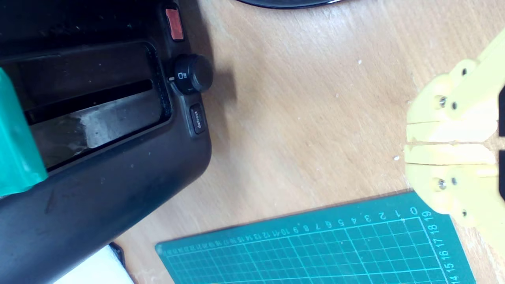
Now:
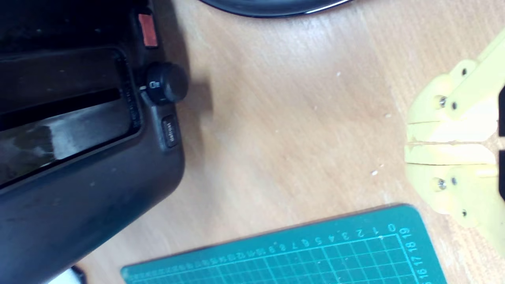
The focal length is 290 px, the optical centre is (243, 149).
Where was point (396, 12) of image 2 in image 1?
out of view
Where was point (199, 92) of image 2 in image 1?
[223, 82]
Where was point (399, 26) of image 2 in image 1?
[421, 11]
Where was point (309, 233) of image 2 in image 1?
[332, 215]
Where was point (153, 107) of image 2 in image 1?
[181, 96]
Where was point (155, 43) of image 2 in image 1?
[181, 36]
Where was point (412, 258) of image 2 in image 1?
[433, 240]
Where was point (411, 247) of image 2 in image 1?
[433, 229]
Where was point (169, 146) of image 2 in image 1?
[196, 133]
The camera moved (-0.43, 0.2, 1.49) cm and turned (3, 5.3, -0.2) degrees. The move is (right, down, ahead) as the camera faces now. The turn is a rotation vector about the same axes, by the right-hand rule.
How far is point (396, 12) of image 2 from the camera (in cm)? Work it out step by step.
Same point in image 1: out of view, so can't triangulate
Depth by eye ≈ 22.1 cm
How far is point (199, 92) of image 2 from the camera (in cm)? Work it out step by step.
Same point in image 1: (223, 82)
Lens distortion: small
Corrected for the turn = (223, 82) rotated by (-3, -5.3, 0.2) degrees = (196, 97)
Shift in y = 97 − 92 = 5 px, too small to triangulate
Depth by eye ≈ 31.5 cm
